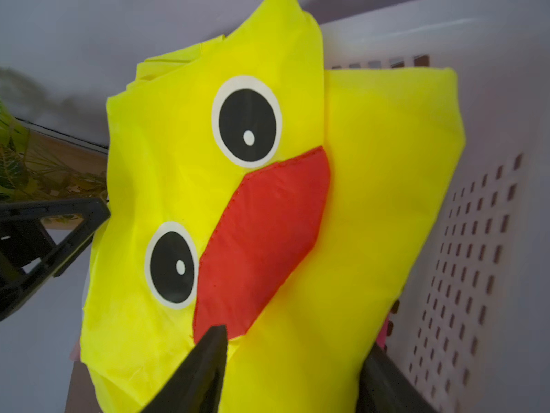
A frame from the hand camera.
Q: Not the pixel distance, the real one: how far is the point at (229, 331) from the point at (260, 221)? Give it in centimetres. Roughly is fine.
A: Roughly 5 cm.
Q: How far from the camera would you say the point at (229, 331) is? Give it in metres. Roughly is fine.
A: Maybe 0.12 m.
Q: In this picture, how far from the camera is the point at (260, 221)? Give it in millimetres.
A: Estimated at 118 mm.
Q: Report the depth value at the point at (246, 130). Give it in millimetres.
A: I'd say 135 mm.
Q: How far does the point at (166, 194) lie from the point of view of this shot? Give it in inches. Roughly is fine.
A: It's 6 in away.
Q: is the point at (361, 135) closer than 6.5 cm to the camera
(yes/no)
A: No
